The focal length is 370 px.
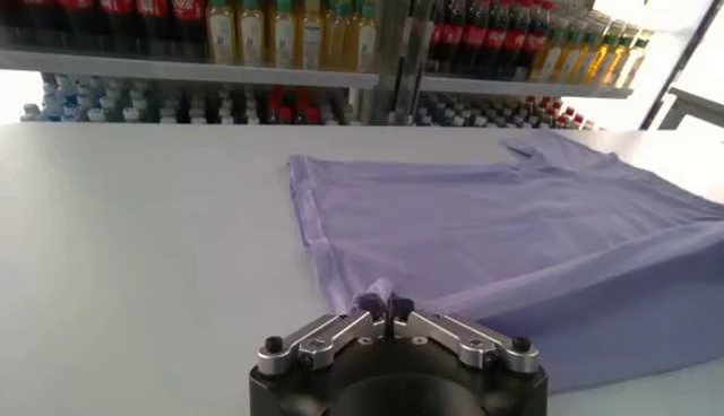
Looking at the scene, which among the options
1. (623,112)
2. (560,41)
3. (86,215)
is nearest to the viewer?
(86,215)

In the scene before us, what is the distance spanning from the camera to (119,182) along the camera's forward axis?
0.355 metres

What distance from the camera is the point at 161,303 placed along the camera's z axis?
0.837 feet

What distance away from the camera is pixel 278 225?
1.115 feet

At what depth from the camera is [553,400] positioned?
24.0 centimetres

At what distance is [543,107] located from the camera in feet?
4.668

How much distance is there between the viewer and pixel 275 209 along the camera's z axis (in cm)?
35.8

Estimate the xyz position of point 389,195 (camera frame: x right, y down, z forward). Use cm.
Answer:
(3.0, -2.1, 40.8)

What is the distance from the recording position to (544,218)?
418mm

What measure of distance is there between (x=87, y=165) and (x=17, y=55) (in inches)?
26.40

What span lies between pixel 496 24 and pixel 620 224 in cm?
84.8

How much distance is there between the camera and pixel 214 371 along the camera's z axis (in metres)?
0.223

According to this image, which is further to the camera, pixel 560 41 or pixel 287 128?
pixel 560 41

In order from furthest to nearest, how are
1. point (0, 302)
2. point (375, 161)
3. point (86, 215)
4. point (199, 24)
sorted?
point (199, 24)
point (375, 161)
point (86, 215)
point (0, 302)

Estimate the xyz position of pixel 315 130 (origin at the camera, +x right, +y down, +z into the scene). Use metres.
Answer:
(-0.065, -0.115, 0.512)

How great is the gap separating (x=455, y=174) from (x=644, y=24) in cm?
137.6

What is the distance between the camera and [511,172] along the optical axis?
49.1cm

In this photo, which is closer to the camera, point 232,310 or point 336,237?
point 232,310

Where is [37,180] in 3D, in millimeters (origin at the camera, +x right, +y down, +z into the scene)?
(-298, -31, 340)

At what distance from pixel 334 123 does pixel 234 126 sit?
62.9 cm

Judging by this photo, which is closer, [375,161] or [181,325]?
[181,325]

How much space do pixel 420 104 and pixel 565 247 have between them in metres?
1.034

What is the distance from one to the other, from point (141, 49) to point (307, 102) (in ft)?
1.404
